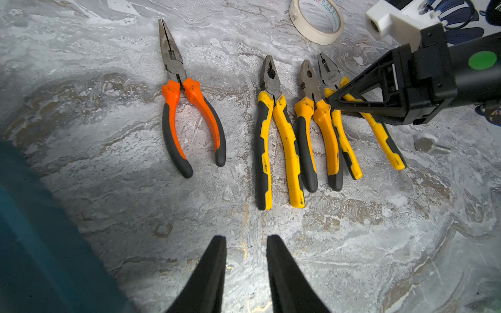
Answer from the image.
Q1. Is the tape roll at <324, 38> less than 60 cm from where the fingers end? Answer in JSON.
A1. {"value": true}

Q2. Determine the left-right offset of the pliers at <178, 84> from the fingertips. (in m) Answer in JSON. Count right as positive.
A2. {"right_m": -0.068}

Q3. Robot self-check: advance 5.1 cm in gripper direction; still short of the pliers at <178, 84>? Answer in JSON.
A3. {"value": true}

